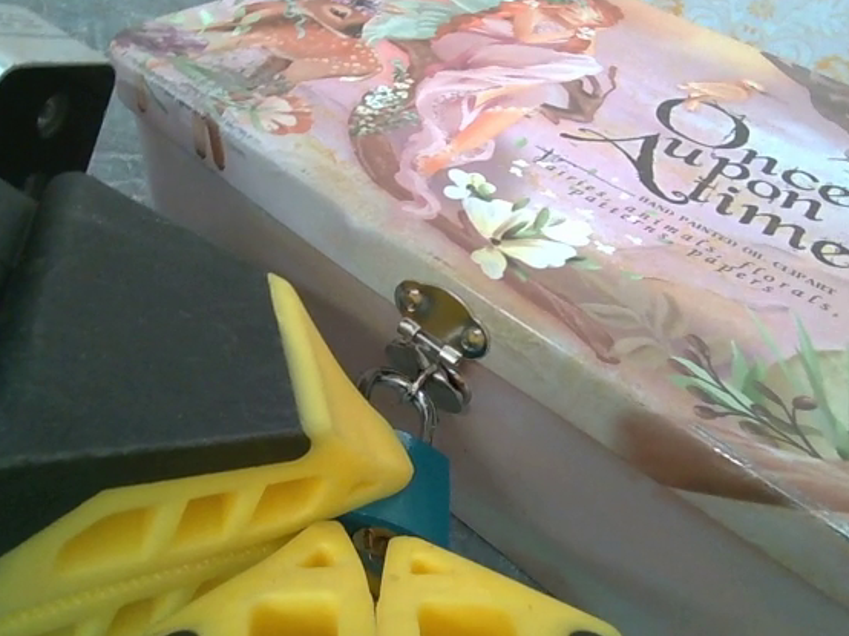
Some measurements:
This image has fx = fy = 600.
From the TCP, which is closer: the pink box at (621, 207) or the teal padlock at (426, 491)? The teal padlock is nearer.
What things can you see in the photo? A decorated box, a padlock, a metal latch and yellow gripper fingers
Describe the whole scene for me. A pink box with a painted fairy-tale style lid sits on a grey surface, with a teal padlock hanging from its metal latch. Yellow gripper fingers and a dark gripper part reach in from the left and bottom, close to the lock.
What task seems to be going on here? Handling the padlock on a box
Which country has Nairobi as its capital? Nairobi is the capital of Kenya.
